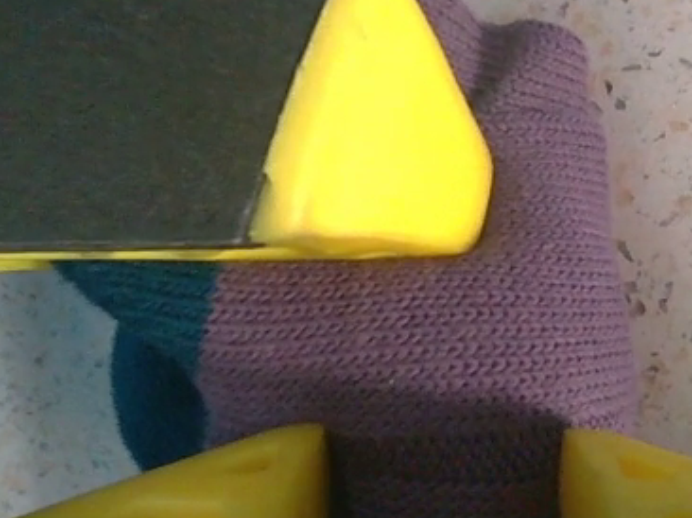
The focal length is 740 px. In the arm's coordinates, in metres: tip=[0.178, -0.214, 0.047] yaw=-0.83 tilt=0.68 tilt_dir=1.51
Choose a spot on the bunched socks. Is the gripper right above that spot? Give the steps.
Bunched socks: pixel (483, 341)
Where the gripper would land: (444, 467)
Offset right in the picture ≈ 0.005 m
Offset up in the picture ≈ 0.016 m
Picture right, in the arm's axes = (cos(yaw), sin(yaw)) = (cos(-0.83), sin(-0.83)) = (0.675, -0.738)
Picture up, in the arm's axes = (-sin(yaw), cos(yaw)) = (0.738, 0.675)
Move = offset right × picture right + offset up × picture up = 0.005 × (0.675, -0.738) + 0.016 × (0.738, 0.675) = (0.015, 0.007) m
Target = tip + move = (0.178, -0.214) + (0.015, 0.007) = (0.193, -0.207) m
Distance to move = √(0.015² + 0.007²) = 0.017 m
Lined up (within 0.02 m)? 0.017 < 0.02, so yes
